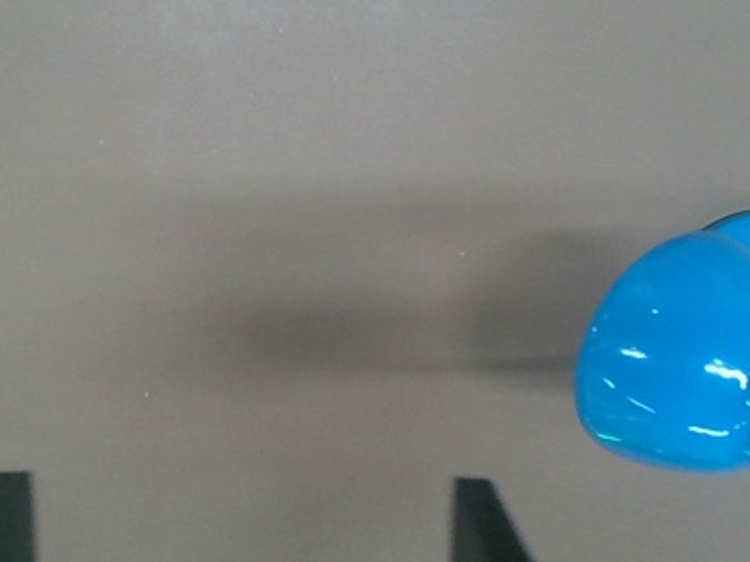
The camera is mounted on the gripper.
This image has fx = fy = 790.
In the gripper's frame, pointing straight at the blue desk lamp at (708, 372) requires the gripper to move down.
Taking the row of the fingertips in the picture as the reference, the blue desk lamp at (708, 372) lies above it.
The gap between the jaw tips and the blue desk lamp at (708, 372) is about 9.0 inches.
